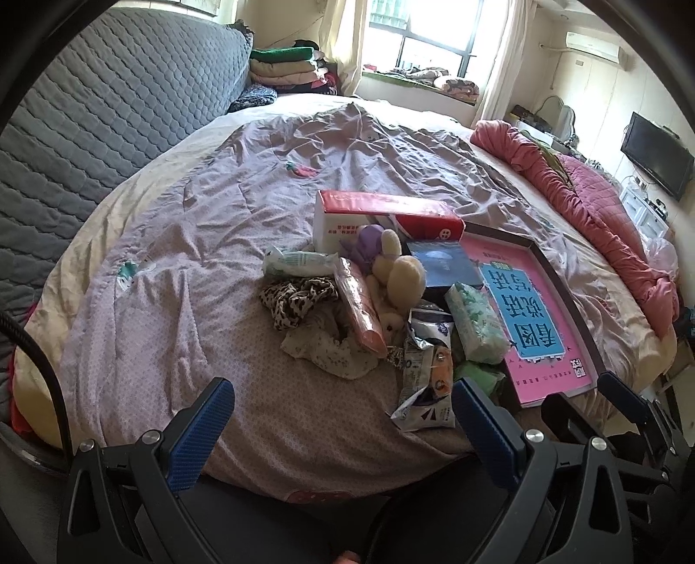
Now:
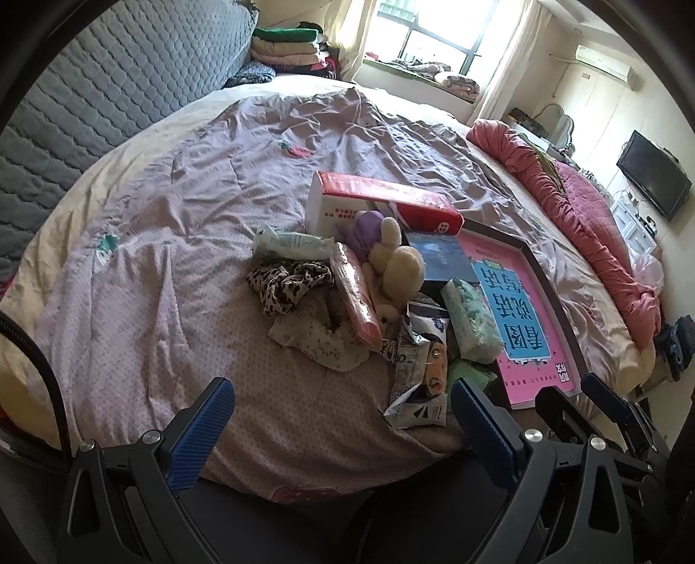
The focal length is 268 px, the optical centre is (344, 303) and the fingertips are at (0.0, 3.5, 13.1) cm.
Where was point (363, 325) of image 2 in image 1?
[364, 333]
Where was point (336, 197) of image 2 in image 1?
[338, 215]
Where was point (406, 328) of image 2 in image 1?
[410, 334]
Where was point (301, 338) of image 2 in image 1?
[311, 349]
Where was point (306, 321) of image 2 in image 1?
[315, 333]
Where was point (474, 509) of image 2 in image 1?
[485, 508]
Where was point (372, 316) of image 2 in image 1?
[375, 325]
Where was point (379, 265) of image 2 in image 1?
[382, 276]
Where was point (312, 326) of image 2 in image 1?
[320, 337]
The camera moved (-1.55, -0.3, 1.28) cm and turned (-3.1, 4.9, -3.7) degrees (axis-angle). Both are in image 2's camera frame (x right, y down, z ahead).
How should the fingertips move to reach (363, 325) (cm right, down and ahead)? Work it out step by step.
In image 1: (364, 333)
Lens distortion: small
Corrected for the turn = (364, 333) rotated by (3.1, -4.9, 3.7) degrees = (340, 319)
Shift in x = 340 − 363 = -23 px
Pixels from centre = 340 − 344 = -4 px
Depth = (focal length × move right − pixels from centre × move ahead) / shift = (268 × (-1.55) − (-4) × 1.28) / (-23) = (-415.4 − (-5.12)) / (-23) = -410.28 / (-23) = 17.8 cm
Right of the camera = (x − centre x) × depth / focal length = (363 − 344) × 17.8 / 268 = 1.3 cm
Down from the camera = (y − centre y) × depth / focal length = (325 − 303) × 17.8 / 268 = 1.5 cm
From the fingertips = (right, down, depth) − fingertips = (1.3, 1.5, 17.8) − (0.0, 3.5, 13.1) = (1.3, -2.0, 4.7) cm
Between the fingers? no
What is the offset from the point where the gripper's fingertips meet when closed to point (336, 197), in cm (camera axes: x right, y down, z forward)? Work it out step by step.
In image 1: (338, 215)
Lens distortion: small
Corrected for the turn = (338, 215) rotated by (3.1, -4.9, 3.7) degrees = (321, 197)
Shift in x = 321 − 336 = -15 px
Pixels from centre = 321 − 344 = -23 px
Depth = (focal length × move right − pixels from centre × move ahead) / shift = (268 × (-1.55) − (-23) × 1.28) / (-15) = (-415.4 − (-29.44)) / (-15) = -385.96 / (-15) = 25.7 cm
Right of the camera ≈ -0.8 cm
Down from the camera ≈ -10.8 cm
From the fingertips = (right, down, depth) − fingertips = (-0.8, -10.8, 25.7) − (0.0, 3.5, 13.1) = (-0.8, -14.3, 12.6) cm
Between the fingers? no
